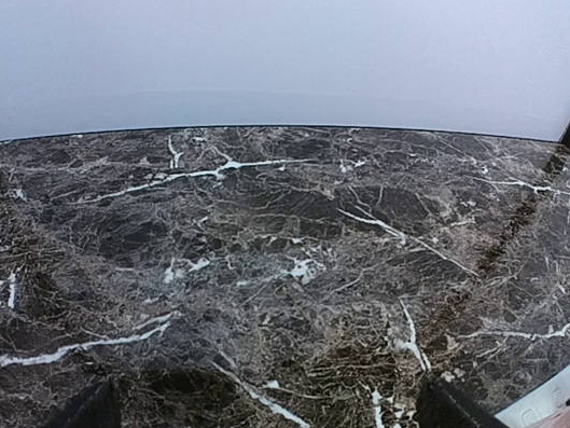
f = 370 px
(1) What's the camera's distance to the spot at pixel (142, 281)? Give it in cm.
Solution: Depth: 29.6 centimetres.
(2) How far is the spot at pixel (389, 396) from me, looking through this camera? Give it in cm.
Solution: It's roughly 25.3 centimetres from the lens.
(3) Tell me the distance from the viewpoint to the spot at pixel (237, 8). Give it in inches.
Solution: Roughly 15.9 inches from the viewpoint.
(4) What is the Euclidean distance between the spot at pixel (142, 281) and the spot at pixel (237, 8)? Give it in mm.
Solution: roughly 336 millimetres
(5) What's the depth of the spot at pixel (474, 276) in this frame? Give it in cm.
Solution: Estimated at 35.4 centimetres.
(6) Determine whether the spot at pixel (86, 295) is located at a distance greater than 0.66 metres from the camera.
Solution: nope
